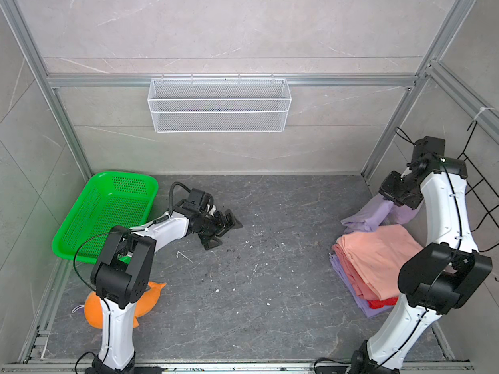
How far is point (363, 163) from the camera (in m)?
1.238
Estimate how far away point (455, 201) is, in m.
0.547
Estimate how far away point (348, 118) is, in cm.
105.6
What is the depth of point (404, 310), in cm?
56.2
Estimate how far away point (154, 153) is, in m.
1.181
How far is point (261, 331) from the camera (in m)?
0.836
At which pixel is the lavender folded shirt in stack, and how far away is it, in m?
(369, 313), 0.858 m
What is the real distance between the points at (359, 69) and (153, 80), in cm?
65.5
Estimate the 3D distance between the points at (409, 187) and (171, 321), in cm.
72.7
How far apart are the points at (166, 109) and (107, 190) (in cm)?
44.2
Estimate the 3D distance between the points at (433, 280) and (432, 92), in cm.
69.7
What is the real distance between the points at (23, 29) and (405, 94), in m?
1.191
